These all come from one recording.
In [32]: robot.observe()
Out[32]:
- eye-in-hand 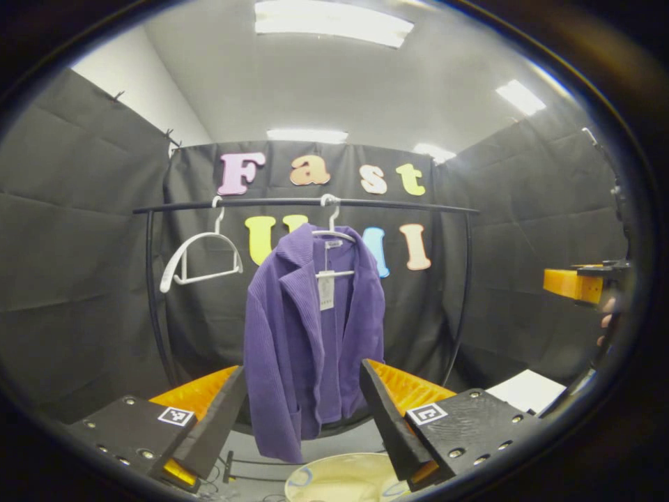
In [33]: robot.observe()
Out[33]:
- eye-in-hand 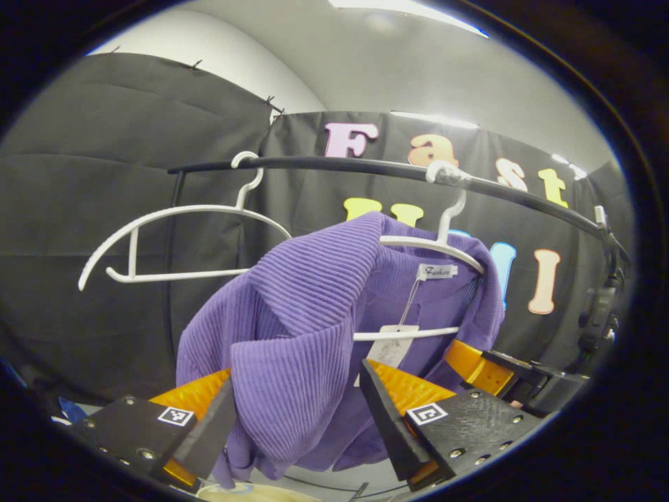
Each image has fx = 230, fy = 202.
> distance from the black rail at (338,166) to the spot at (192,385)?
264 mm.
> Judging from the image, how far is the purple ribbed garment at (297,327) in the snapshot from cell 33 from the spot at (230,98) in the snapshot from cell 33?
1293 mm.
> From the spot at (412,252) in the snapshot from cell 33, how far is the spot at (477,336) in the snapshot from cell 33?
144 mm.
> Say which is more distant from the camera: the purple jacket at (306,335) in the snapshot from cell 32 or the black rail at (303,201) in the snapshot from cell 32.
The black rail.
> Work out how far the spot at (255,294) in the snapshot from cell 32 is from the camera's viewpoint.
334 mm.
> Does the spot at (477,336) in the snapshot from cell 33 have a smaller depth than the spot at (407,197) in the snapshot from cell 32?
Yes.
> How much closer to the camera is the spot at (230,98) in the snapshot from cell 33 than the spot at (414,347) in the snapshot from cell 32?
383 mm.
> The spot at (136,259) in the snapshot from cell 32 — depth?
741 mm.
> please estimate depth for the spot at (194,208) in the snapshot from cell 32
439 mm.
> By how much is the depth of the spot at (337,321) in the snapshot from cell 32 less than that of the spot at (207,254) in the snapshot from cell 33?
365 mm.
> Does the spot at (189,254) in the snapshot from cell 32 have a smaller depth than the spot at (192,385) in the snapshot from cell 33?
No.
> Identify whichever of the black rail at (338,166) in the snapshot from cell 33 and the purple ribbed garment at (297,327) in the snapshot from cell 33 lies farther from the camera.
The black rail.
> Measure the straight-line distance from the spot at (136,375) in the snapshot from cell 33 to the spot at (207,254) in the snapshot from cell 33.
806 mm.
